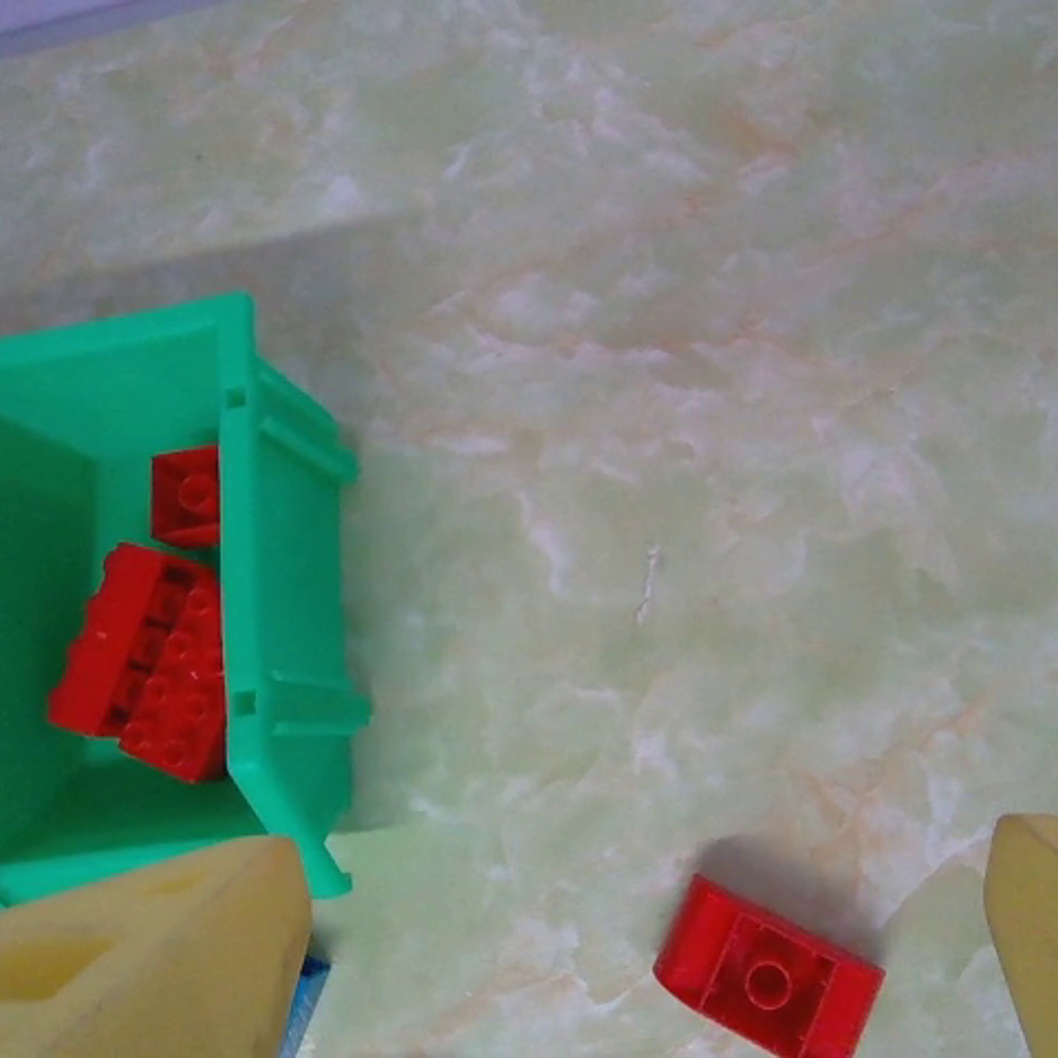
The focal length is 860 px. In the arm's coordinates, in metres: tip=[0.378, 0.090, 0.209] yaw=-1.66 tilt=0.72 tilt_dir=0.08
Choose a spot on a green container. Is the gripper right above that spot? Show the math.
Green container: at (40, 428)
Where the gripper would land: (734, 801)
Error right in the picture ≈ -0.237 m
Error up in the picture ≈ 0.131 m
Picture right, in the arm's axes = (cos(yaw), sin(yaw)) = (cos(-1.66), sin(-1.66)) = (-0.089, -0.996)
Picture up, in the arm's axes = (-sin(yaw), cos(yaw)) = (0.996, -0.089)
Move = error right · picture right + error up · picture up = -0.237 · (-0.089, -0.996) + 0.131 · (0.996, -0.089) = (0.152, 0.224) m
Goal = tip + move = (0.378, 0.090) + (0.152, 0.224) = (0.530, 0.314) m
Length of the move = √(0.152² + 0.224²) = 0.271 m
Lined up (within 0.02 m)? 0.271 ≥ 0.02, so no
